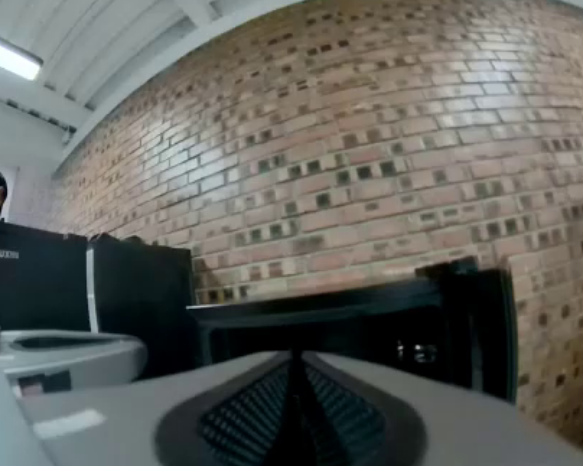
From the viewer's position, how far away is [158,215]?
903mm

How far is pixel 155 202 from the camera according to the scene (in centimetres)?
92.5

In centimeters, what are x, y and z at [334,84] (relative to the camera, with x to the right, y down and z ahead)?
(15.6, -56.0, 73.5)

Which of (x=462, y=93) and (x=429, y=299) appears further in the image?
(x=462, y=93)

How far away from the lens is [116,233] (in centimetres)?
100.7

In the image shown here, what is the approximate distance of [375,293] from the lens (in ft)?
0.785

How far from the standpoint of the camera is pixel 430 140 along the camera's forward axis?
59.8cm

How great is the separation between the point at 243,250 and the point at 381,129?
0.613 meters

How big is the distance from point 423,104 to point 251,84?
2.260ft

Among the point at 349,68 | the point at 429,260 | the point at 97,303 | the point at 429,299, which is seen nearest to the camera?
the point at 429,299

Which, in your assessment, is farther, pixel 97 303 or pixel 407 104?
pixel 407 104

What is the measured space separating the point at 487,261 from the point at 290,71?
98.5 centimetres

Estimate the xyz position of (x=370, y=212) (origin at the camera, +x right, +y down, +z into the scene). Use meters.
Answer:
(0.232, -0.062, 0.624)

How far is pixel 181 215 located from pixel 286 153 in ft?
1.625

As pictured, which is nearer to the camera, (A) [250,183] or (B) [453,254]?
(B) [453,254]

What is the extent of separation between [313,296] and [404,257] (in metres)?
0.429

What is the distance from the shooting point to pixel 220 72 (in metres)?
0.945

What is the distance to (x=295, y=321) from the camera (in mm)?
263

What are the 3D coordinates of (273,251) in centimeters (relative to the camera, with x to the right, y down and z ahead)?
(-5.8, 6.0, 69.8)

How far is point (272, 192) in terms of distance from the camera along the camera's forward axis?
0.735 meters

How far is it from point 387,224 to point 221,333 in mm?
523

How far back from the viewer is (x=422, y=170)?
594 millimetres

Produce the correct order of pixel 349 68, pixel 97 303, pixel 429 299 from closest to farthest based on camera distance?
pixel 429 299 < pixel 97 303 < pixel 349 68
